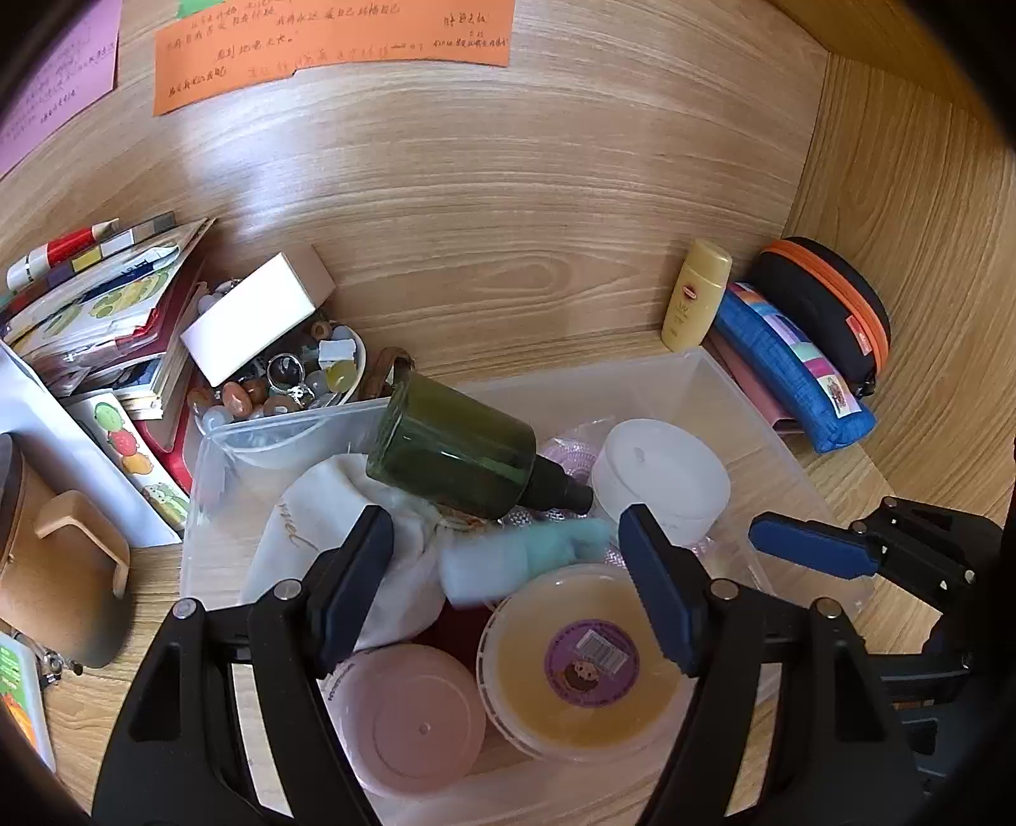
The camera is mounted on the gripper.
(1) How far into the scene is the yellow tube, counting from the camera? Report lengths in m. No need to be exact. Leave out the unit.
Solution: 0.28
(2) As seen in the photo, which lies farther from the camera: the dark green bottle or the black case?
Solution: black case
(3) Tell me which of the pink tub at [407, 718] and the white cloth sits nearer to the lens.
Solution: pink tub
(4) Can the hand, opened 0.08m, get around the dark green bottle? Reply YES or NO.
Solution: YES.
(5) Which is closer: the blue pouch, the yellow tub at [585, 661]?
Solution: yellow tub
